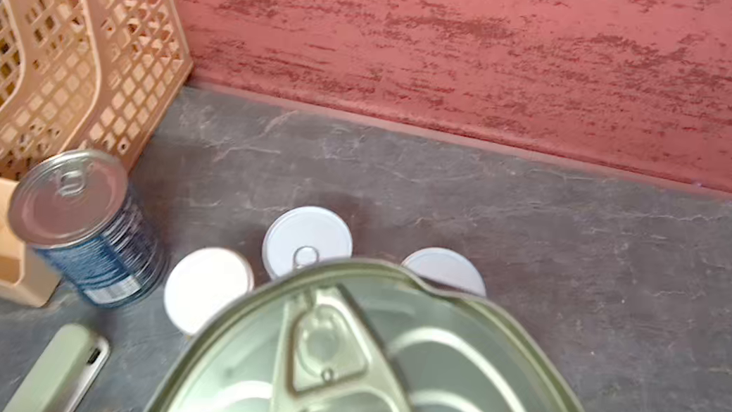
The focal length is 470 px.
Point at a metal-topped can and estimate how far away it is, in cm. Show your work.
Location: (77, 215)
Edge pixels: (48, 160), (122, 304)
Apparent size = √((122 - 48)² + (304 - 160)²) = 162 px
Real size ≈ 12.7 cm
Depth = focal length × real size / apparent size = 470 × 12.7 / 162 = 36.8 cm
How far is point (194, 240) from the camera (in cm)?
47.1
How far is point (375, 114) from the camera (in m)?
0.60
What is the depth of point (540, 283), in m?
0.46
